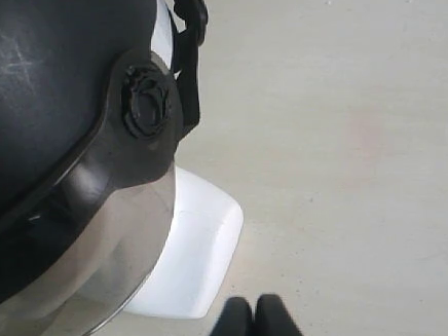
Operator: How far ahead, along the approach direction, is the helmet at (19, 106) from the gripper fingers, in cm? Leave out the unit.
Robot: 8.5
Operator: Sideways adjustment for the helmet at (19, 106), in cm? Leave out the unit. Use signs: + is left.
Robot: +8.3
